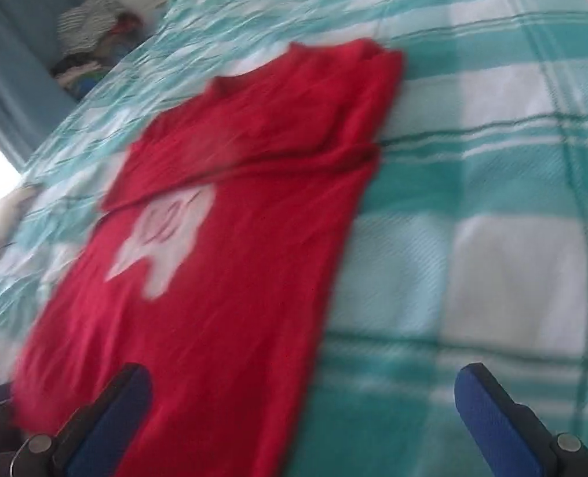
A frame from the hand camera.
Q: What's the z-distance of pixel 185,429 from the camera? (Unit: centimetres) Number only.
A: 17.6
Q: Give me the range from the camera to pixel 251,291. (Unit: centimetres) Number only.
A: 21.5
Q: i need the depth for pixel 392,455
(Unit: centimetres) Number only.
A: 13.1
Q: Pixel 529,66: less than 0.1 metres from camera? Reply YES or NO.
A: NO
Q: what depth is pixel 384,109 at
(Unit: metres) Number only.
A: 0.283
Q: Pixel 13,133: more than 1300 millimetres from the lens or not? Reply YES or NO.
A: YES
